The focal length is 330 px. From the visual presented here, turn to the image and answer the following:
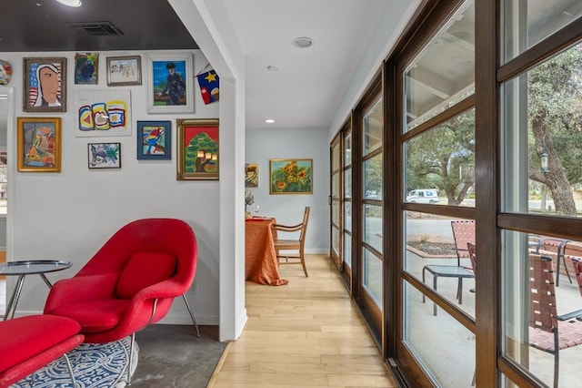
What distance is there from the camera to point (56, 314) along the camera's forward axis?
6.56 feet

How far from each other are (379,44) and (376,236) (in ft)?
5.03

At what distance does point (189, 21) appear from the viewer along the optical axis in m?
1.78

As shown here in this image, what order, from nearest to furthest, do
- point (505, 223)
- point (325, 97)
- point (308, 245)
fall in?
point (505, 223) < point (325, 97) < point (308, 245)

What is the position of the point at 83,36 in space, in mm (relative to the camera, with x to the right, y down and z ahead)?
(-1618, -1222, 2602)

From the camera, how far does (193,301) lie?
9.36 ft

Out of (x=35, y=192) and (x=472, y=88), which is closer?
(x=472, y=88)

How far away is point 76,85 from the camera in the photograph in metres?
2.90

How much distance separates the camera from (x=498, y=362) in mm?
1075

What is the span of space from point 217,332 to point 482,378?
79.7 inches

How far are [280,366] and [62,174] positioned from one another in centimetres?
242

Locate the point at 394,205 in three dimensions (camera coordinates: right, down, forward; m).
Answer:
(0.69, 0.08, 2.24)

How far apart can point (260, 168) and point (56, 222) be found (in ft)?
12.4

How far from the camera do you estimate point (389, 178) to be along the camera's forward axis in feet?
7.35

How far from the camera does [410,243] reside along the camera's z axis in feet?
6.70

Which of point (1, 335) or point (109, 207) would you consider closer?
point (1, 335)

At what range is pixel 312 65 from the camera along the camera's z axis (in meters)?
3.18

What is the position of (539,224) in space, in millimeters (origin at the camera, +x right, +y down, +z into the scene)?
(668, 82, 896)

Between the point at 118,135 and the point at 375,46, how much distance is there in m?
2.23

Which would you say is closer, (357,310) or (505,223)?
(505,223)

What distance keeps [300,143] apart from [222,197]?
3922mm

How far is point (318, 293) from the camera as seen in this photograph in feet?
12.3

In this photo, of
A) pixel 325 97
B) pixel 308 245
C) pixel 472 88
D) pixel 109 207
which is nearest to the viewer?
pixel 472 88
